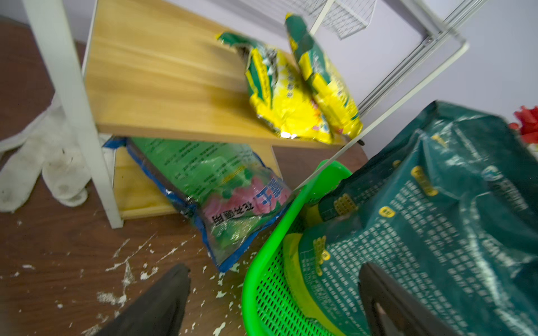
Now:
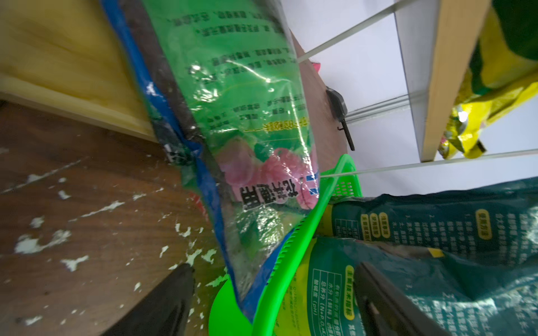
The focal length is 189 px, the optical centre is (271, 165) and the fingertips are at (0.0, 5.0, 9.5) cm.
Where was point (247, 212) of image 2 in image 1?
[216, 226]
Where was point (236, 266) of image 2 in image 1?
[215, 254]
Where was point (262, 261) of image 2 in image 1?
[235, 249]
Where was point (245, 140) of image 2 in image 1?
[216, 192]
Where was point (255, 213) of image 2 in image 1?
[222, 226]
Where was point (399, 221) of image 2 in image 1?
[356, 194]
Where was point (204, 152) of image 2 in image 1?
[197, 207]
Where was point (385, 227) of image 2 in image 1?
[350, 203]
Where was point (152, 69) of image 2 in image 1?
[164, 184]
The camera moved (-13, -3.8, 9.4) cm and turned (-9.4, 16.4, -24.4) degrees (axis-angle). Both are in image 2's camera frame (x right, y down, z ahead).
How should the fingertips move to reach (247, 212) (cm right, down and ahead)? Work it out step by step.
Same point in image 1: (216, 226)
Lens distortion: small
Corrected for the turn = (216, 226) rotated by (9.4, -16.4, 24.4) degrees = (137, 157)
Parallax in x = 137 - 247 = -110 px
Pixels from centre = 137 - 271 = -134 px
Depth = (focal length * move right - pixels from centre * move ahead) / parallax = (189 * (-13) - (-134) * 9.4) / (-110) = (-2457 - (-1259.6)) / (-110) = -1197.4 / (-110) = 10.9 cm
Right of the camera: about -1.4 cm
Down from the camera: about 2.5 cm
From the fingertips = (right, down, depth) - fingertips = (-1.4, 2.5, 10.9) - (0.0, 5.0, 9.5) = (-1.4, -2.5, 1.4) cm
If I closed now, would that point be between the fingertips? no
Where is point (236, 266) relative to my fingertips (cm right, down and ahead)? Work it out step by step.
Same point in image 1: (215, 254)
Lens distortion: small
Corrected for the turn = (215, 254) rotated by (9.4, -16.4, 24.4) degrees = (125, 185)
Parallax in x = 125 - 236 = -111 px
Pixels from centre = 125 - 271 = -146 px
Depth = (focal length * move right - pixels from centre * move ahead) / parallax = (189 * (-13) - (-146) * 9.4) / (-111) = (-2457 - (-1372.4)) / (-111) = -1084.6 / (-111) = 9.8 cm
Right of the camera: about -1.8 cm
Down from the camera: about 4.9 cm
From the fingertips = (right, down, depth) - fingertips = (-1.8, 4.9, 9.8) - (0.0, 5.0, 9.5) = (-1.8, -0.1, 0.3) cm
If I closed now, would that point be between the fingertips? yes
